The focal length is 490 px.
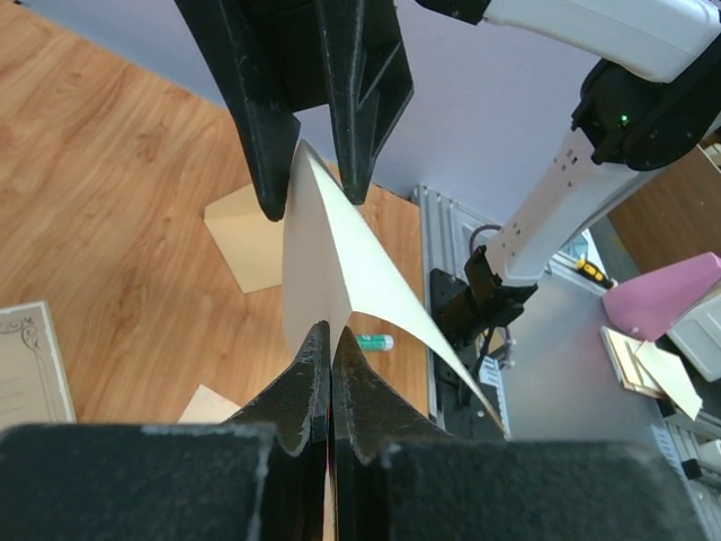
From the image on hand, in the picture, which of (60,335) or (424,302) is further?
(424,302)

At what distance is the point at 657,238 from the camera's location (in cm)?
324.3

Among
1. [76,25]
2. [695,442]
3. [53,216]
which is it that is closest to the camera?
[53,216]

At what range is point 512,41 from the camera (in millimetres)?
733

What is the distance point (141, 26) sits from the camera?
2.396 ft

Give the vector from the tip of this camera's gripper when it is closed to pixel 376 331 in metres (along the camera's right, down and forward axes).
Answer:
(0.030, 0.061, 0.488)

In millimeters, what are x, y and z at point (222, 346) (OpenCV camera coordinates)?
(-145, 80, 505)

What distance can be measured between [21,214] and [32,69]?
242 millimetres

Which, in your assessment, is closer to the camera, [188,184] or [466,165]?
[188,184]

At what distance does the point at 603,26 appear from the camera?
343 millimetres

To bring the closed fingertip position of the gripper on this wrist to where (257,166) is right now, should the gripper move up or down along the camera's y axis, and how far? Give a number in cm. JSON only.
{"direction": "up", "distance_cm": 6.1}

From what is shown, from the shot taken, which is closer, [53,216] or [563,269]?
[53,216]

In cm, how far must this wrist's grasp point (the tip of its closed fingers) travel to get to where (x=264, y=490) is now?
11.7

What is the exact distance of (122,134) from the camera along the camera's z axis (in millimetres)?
605

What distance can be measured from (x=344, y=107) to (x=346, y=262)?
0.070m

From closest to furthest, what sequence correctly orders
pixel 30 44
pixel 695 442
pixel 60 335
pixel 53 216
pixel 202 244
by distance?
pixel 60 335 < pixel 53 216 < pixel 202 244 < pixel 30 44 < pixel 695 442

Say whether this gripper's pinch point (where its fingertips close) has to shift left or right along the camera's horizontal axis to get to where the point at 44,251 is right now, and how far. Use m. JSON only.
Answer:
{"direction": "left", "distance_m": 0.303}

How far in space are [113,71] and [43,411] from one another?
49.6cm

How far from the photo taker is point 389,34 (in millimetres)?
215

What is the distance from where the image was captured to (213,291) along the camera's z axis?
539mm

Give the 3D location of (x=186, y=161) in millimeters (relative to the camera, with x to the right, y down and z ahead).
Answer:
(-232, -145, 638)

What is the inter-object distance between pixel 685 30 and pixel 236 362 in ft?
1.550

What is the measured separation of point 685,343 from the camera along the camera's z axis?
3.595 feet

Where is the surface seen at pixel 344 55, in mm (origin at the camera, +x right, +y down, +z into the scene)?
(-6, -80, 182)

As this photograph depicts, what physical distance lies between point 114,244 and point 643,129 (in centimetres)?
51.4

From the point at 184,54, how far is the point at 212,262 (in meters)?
0.401

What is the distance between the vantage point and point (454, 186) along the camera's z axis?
927 millimetres
